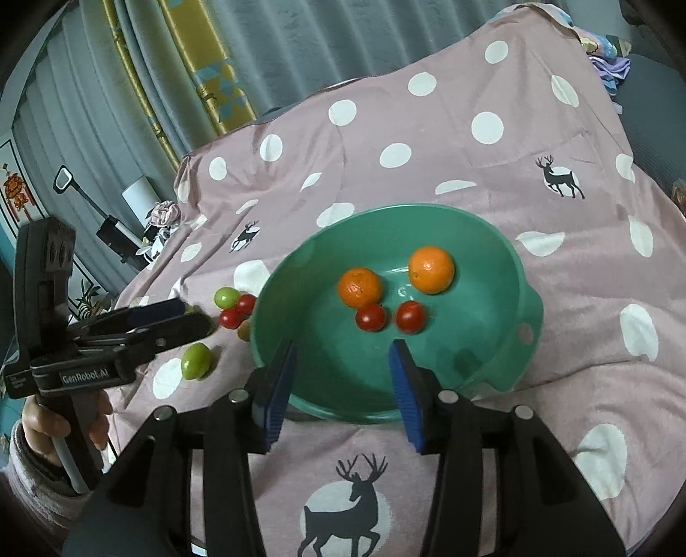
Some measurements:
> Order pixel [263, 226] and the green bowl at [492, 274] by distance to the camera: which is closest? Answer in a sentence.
In this photo, of pixel [263, 226] and the green bowl at [492, 274], the one closer to the camera is the green bowl at [492, 274].
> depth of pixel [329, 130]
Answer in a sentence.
The distance from the camera to pixel [329, 130] comes out to 0.548 m.
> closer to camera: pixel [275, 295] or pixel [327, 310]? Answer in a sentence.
Depth-wise, of pixel [275, 295] and pixel [327, 310], the nearer is pixel [275, 295].
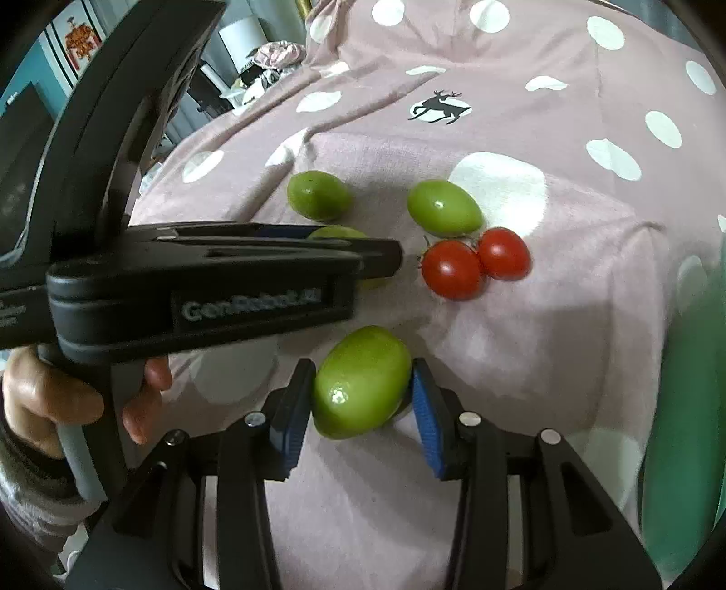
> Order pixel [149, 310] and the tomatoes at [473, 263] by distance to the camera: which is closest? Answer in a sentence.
In this photo, of pixel [149, 310] and the tomatoes at [473, 263], the one closer to the camera is pixel [149, 310].
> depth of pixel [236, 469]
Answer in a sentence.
The distance from the camera to pixel [236, 469] comes out to 0.054 m.
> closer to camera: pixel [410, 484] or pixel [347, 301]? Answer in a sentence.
Depth-wise, of pixel [410, 484] and pixel [347, 301], the nearer is pixel [347, 301].
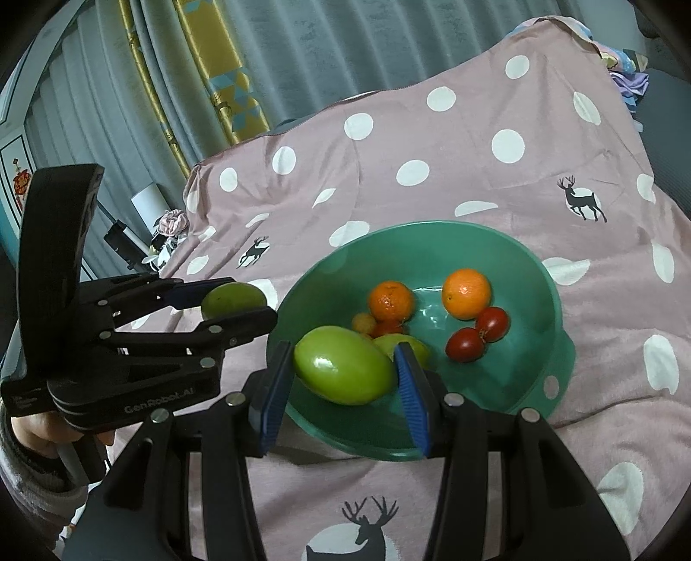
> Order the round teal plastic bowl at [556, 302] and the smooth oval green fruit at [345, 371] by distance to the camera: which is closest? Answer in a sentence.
In this photo, of the round teal plastic bowl at [556, 302] and the smooth oval green fruit at [345, 371], the one closer to the camera is the smooth oval green fruit.
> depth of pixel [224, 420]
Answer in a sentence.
The distance from the camera to pixel [224, 420] comes out to 0.062 m.
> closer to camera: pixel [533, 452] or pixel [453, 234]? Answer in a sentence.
Depth-wise, of pixel [533, 452] and pixel [453, 234], the nearer is pixel [533, 452].
